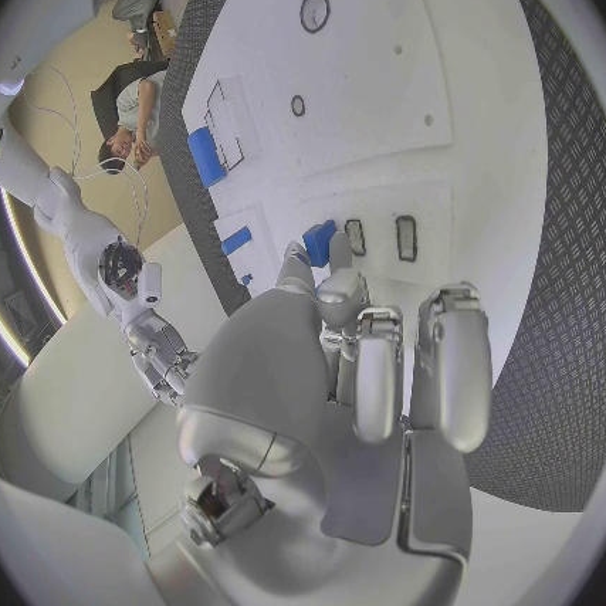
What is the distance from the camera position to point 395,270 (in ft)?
0.377

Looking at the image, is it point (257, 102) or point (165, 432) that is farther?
point (165, 432)

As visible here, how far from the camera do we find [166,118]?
27.2 cm

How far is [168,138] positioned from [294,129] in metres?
0.417

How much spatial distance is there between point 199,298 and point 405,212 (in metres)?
1.526

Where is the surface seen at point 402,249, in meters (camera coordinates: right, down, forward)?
(0.059, -0.025, 0.103)

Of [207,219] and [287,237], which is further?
[207,219]

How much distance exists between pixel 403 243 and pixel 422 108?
0.196 feet

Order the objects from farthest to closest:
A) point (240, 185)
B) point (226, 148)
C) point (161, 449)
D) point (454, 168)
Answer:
1. point (161, 449)
2. point (240, 185)
3. point (226, 148)
4. point (454, 168)

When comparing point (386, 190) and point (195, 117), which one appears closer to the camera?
point (386, 190)

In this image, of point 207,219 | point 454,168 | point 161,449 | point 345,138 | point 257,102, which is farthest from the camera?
point 161,449

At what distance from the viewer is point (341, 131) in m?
0.092

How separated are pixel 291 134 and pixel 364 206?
0.068 m

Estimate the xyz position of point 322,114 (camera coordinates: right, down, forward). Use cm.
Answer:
(1.2, -9.0, 9.2)

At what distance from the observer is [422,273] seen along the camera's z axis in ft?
0.333

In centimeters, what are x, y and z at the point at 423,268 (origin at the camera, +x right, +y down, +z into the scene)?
(7.2, -1.6, 10.0)

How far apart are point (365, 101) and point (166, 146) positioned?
507 millimetres

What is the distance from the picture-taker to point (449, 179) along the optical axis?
6.9 centimetres

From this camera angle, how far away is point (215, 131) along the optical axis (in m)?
0.162

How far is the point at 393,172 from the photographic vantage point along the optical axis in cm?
8.7

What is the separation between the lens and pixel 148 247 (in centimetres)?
101.9

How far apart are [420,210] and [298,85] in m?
0.097

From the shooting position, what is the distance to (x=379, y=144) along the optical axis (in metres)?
0.081
